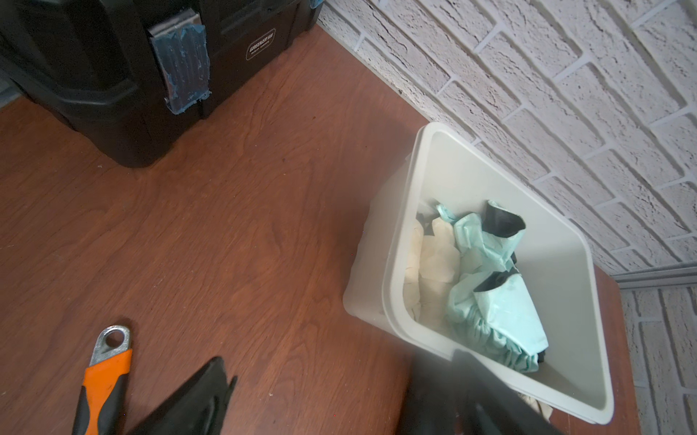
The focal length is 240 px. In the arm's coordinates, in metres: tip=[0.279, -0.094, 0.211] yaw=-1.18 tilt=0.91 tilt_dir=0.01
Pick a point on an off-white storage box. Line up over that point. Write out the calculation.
Off-white storage box: at (392, 287)
Where the gripper would land: (263, 335)
Gap right in the image ≈ 0.066 m
Gap up in the image ≈ 0.035 m
Image right, in the arm's axes = (cos(yaw), sin(yaw)) = (cos(-1.18), sin(-1.18)) = (0.381, -0.925)
Image up, in the arm's axes = (-sin(yaw), cos(yaw)) = (0.925, 0.381)
Move = gap right × image right + gap up × image up = 0.066 × (0.381, -0.925) + 0.035 × (0.925, 0.381) = (0.058, -0.048) m
Target = tip + move = (0.279, -0.094) + (0.058, -0.048) = (0.337, -0.142) m
Distance to move = √(0.058² + (-0.048)²) = 0.075 m
Lined up already (within 0.02 m)? 0.075 ≥ 0.02, so no
